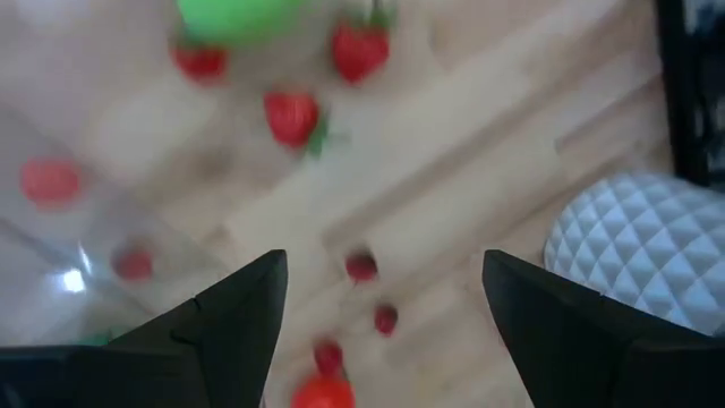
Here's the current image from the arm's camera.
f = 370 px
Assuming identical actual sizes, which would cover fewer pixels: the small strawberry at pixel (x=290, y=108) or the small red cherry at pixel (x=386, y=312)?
the small red cherry
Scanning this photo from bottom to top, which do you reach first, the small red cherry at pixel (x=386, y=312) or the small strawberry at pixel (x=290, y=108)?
the small red cherry
